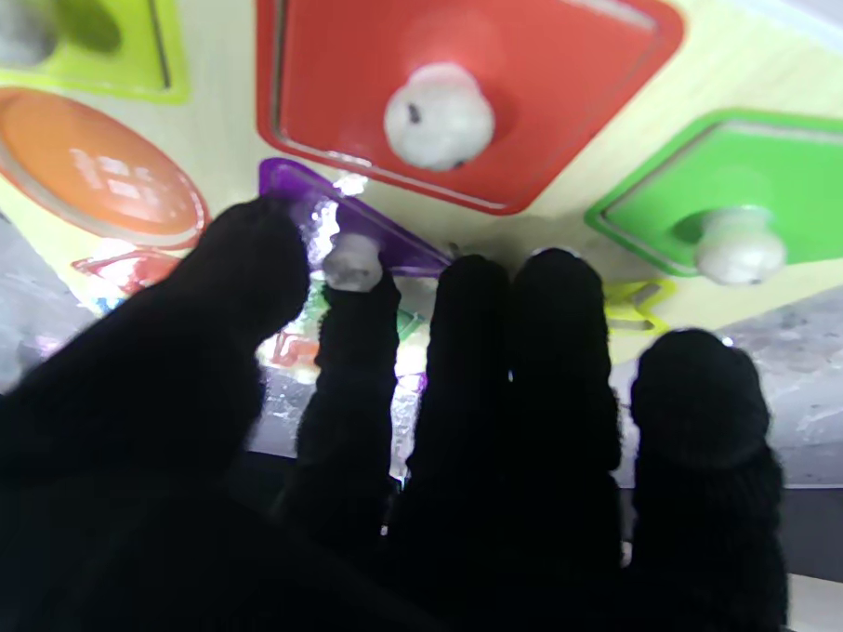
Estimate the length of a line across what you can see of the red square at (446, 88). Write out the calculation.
Actual size ≈ 5.6 cm
Endpoints: (256, 88), (639, 88)
Size in pixels = 639 - 256 = 383 px
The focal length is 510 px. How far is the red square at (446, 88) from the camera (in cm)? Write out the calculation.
Depth = focal length · actual size / size in pixels = 510 · 5.6 / 383 = 7.5 cm
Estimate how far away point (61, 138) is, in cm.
9.7
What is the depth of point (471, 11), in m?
0.062
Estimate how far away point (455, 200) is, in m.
0.097
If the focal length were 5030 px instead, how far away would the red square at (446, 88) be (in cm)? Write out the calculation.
Depth = focal length · actual size / size in pixels = 5030 · 5.6 / 383 = 73.5 cm
